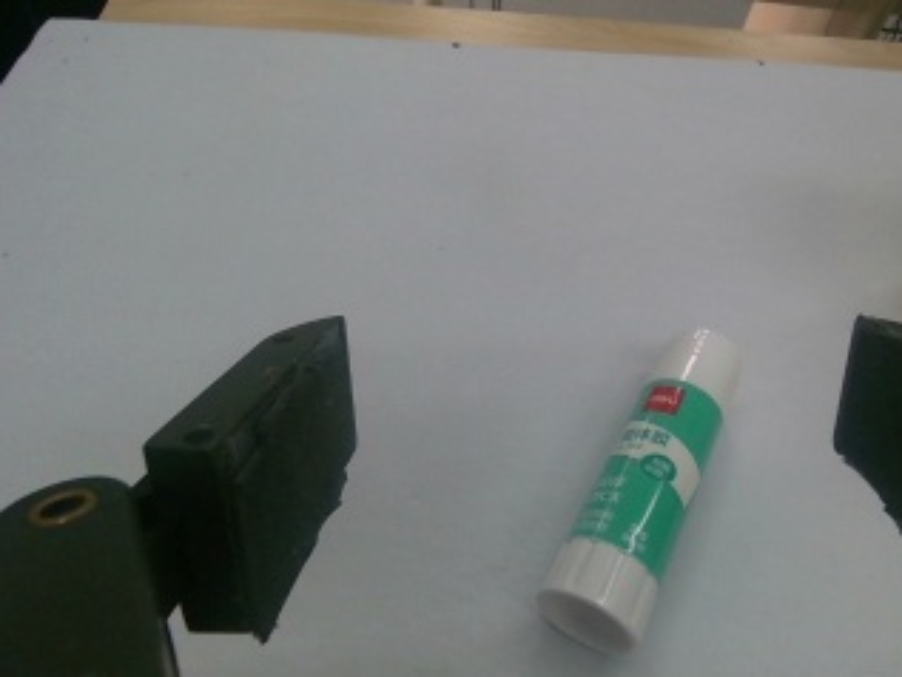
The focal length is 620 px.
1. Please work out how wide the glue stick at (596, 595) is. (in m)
0.022m.
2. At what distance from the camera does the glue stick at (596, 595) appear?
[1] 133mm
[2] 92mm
1
